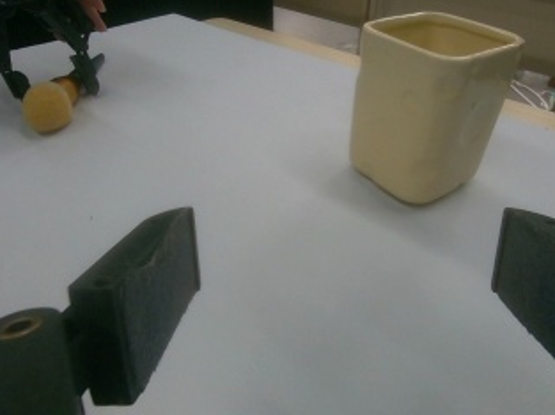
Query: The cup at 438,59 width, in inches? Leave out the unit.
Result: 3.8
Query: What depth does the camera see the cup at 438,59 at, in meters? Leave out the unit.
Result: 0.210
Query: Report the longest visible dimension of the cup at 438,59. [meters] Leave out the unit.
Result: 0.137
